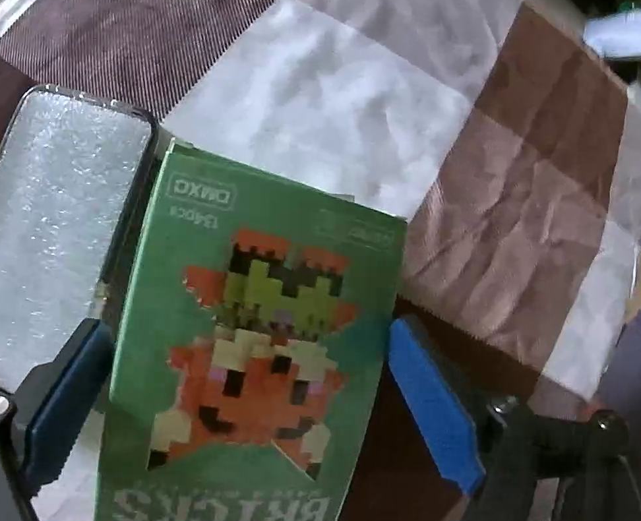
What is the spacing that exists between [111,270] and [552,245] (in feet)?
0.665

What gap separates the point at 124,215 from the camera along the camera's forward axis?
0.457 ft

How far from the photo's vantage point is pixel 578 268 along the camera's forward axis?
0.618 feet

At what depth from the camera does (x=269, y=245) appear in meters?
0.111

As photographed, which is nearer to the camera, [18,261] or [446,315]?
[18,261]

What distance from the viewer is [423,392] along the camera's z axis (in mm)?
102

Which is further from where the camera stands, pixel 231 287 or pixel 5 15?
pixel 5 15

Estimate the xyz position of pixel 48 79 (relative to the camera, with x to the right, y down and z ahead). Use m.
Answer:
(-0.120, -0.080, 0.139)

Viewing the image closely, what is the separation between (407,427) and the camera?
16.4 centimetres

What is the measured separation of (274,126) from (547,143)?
147 millimetres

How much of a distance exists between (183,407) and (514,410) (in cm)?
8.3

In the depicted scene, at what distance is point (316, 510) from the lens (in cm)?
11.6

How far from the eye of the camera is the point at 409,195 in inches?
6.66

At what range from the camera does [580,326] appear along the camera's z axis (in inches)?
7.37

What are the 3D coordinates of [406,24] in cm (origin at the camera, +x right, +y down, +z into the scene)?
(4.8, -11.5, 17.6)

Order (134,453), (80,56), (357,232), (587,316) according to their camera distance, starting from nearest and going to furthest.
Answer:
(134,453) < (357,232) < (80,56) < (587,316)

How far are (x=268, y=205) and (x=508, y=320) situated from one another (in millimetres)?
130
